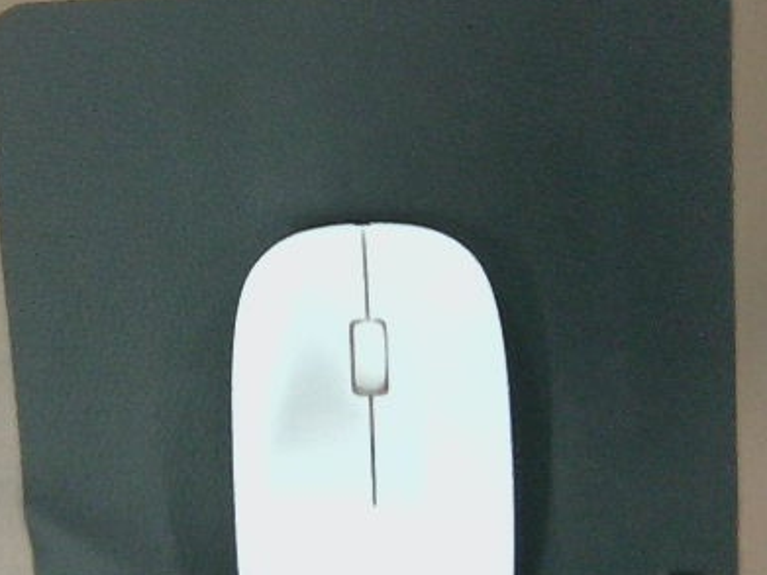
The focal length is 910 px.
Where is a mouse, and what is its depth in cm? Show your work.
Position in the image: (373, 485)
Edges: (234, 478), (513, 472)
Size in pixels = √((513 − 234)² + (478 − 472)²) = 279 px
Actual size ≈ 5.8 cm
Depth = focal length × actual size ÷ size in pixels = 910 × 5.8 ÷ 279 = 18.9 cm
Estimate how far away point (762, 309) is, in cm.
20.5
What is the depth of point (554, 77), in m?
0.201
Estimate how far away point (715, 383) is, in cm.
20.7
